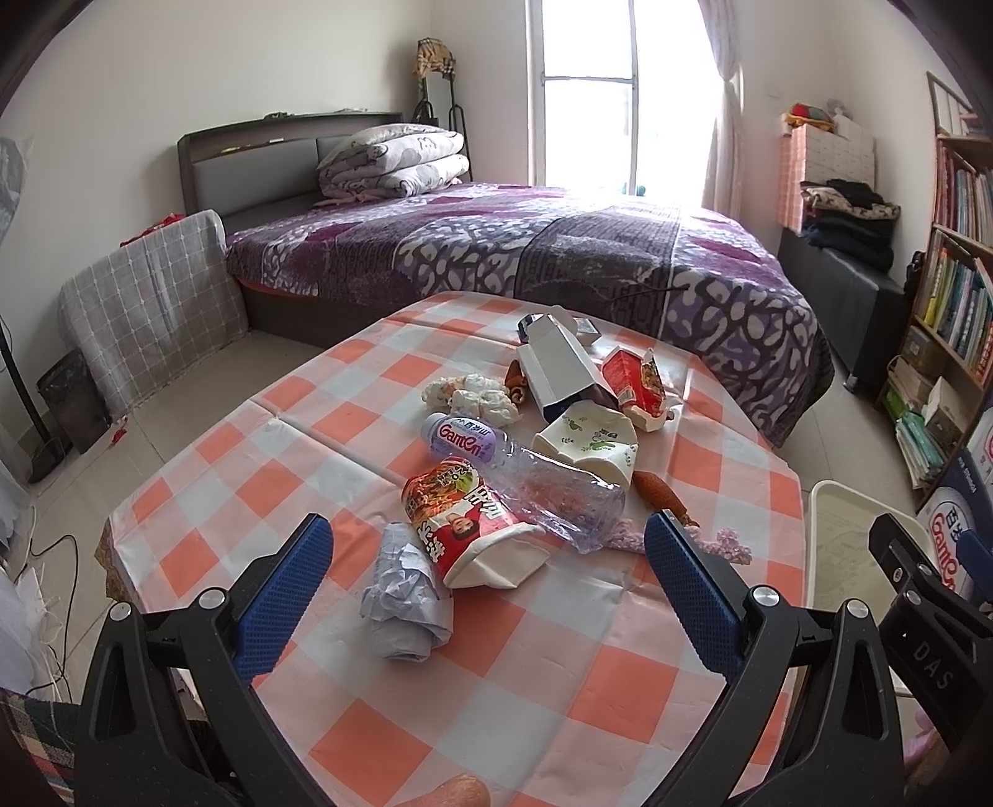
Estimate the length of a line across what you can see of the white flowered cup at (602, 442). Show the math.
Physical span ≈ 7.6 cm
Edges: (553, 421), (635, 457)
Apparent span = √((635 - 553)² + (457 - 421)²) = 90 px
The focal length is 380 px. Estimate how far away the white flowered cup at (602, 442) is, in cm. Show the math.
Distance = focal length × physical span / apparent span = 380 × 7.6 / 90 = 32.1 cm
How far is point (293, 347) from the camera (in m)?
1.105
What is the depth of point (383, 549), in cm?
22.5
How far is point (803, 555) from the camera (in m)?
0.224
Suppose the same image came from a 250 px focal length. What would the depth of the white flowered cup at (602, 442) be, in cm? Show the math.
Distance = focal length × physical span / apparent span = 250 × 7.6 / 90 = 21.1 cm
